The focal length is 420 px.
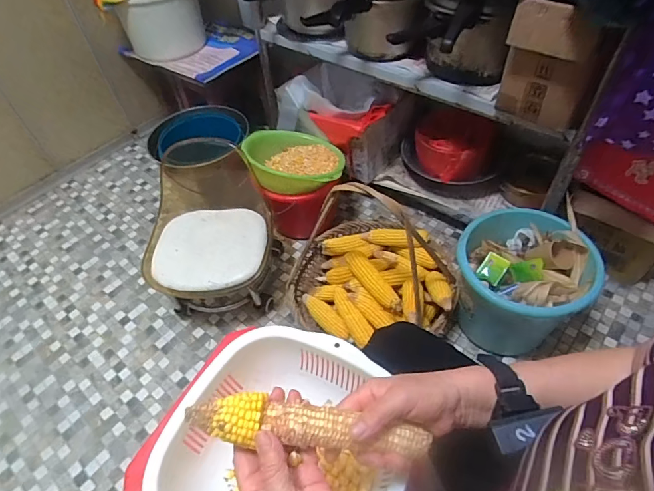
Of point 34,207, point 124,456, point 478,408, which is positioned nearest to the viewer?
point 478,408

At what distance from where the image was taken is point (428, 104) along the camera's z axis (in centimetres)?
114.3

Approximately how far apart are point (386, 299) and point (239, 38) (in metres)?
1.061

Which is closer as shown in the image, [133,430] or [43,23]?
[133,430]

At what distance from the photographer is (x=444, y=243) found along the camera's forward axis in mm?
1273

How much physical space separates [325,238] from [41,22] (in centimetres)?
111.3

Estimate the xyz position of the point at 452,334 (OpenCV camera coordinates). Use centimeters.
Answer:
(32.8, 23.2, 109.2)

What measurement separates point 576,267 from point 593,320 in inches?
10.16

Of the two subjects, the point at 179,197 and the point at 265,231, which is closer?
the point at 265,231

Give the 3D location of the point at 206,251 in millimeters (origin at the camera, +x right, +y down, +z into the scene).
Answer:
(-316, 17, 1095)

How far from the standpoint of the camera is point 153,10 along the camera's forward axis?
135.1cm

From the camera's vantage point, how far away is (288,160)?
1.275 meters

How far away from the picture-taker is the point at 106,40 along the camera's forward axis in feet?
4.632

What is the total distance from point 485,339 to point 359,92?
30.34 inches

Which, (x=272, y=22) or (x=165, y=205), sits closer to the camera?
(x=272, y=22)

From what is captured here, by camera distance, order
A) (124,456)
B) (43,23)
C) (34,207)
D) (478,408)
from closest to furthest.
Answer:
(478,408) → (124,456) → (43,23) → (34,207)

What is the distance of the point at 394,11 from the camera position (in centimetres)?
97.4

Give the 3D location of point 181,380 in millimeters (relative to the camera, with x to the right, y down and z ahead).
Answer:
(-380, 352, 1093)

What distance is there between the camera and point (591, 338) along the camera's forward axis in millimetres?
1045

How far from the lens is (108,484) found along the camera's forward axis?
3.120 ft

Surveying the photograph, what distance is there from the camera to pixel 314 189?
1149 mm

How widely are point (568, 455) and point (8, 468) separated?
3.985 feet

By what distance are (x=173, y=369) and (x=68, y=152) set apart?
1.050 meters
